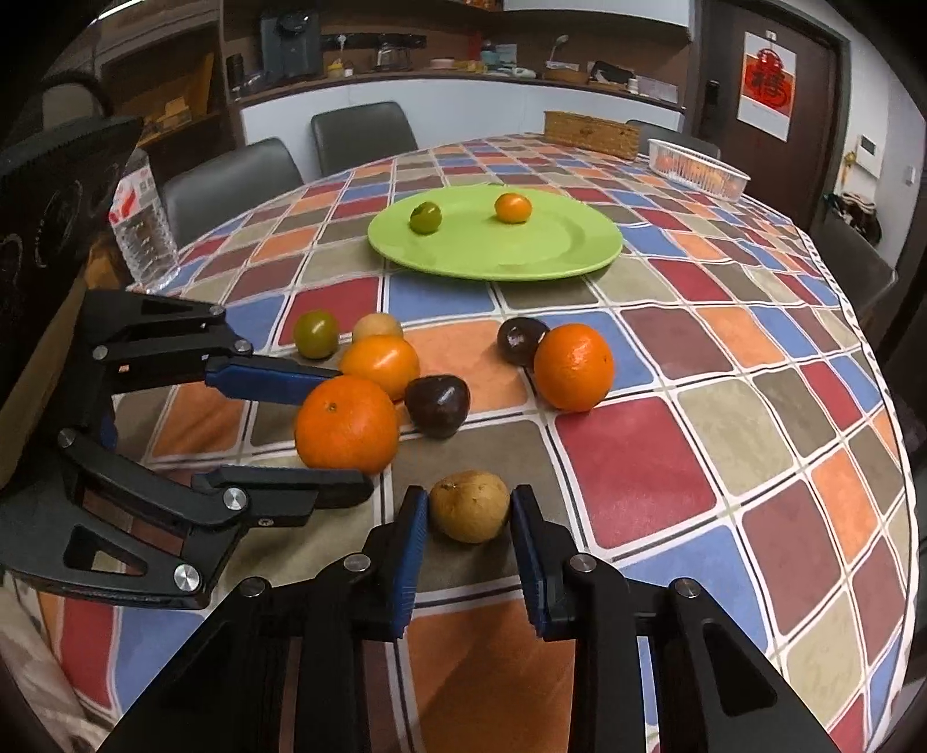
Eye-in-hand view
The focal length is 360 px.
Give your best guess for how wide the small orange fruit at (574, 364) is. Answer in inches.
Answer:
about 1.4 in
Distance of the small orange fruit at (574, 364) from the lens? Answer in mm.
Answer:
about 146 mm
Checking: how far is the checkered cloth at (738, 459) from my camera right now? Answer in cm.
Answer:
about 14.6 cm
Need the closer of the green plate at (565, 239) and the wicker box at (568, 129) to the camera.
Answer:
the green plate
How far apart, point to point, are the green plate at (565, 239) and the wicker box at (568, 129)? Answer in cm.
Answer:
about 73.7 cm
